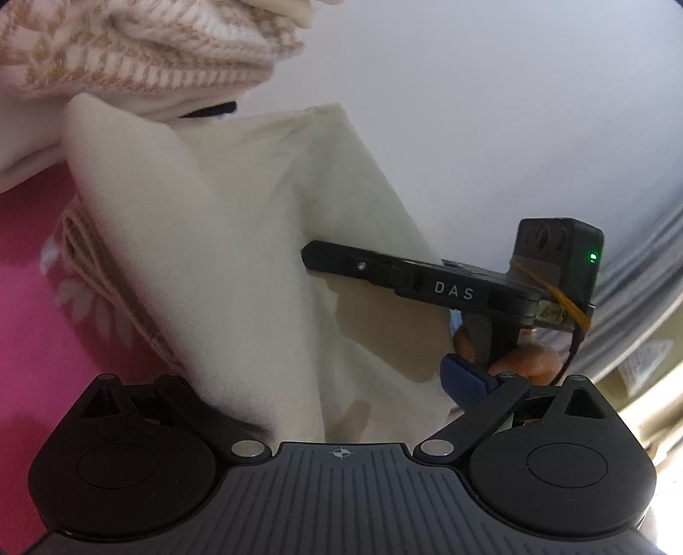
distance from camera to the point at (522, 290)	16 centimeters.
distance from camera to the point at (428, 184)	96 centimeters.
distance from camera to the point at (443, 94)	83 centimeters.
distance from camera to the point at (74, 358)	9 centimeters.
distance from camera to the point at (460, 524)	4 centimeters.
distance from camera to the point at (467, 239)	103 centimeters.
